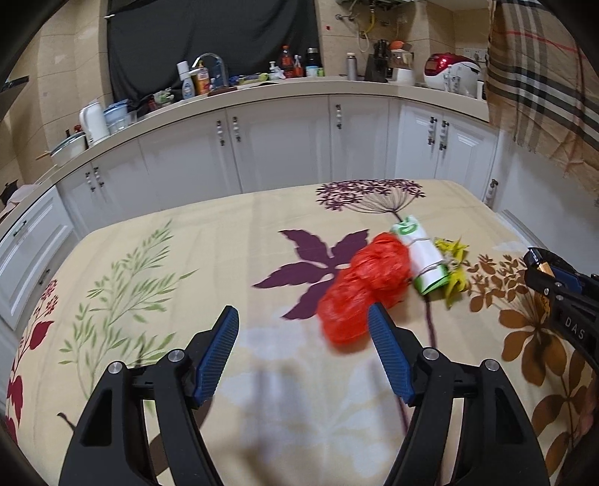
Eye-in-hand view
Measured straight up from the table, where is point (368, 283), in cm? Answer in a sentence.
It's 3.3 centimeters up.
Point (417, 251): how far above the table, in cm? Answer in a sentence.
It's 2.5 centimeters up.
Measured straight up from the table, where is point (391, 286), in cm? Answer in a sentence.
It's 3.6 centimeters up.
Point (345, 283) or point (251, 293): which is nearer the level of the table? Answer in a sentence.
It's point (251, 293).
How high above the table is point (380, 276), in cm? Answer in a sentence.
Its height is 3.8 centimeters.
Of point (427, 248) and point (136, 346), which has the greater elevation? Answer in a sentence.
Point (427, 248) is higher.
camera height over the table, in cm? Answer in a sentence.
It's 15.6 centimeters up.
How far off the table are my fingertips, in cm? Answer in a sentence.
The tips are 4.4 centimeters up.
